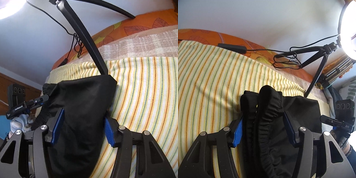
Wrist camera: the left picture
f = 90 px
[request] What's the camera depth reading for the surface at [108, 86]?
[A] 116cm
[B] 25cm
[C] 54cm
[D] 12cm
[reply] D
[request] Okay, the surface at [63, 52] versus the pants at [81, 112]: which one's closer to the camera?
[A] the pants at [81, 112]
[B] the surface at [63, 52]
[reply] A
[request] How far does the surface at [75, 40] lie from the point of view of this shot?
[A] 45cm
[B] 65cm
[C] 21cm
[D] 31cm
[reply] D
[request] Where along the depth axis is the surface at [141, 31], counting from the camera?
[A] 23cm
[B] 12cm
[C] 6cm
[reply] B
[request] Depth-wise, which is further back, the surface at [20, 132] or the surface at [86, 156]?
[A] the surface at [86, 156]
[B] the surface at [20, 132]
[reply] A
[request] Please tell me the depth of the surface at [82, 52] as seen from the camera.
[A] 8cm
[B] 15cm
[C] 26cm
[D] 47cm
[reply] C
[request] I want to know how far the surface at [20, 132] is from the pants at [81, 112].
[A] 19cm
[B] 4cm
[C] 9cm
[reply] C
